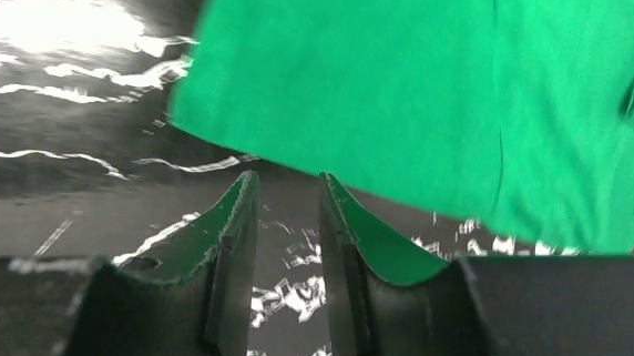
Q1. What is the fingertip distance to the green cloth at (421, 24)?
A1. 11.2 centimeters

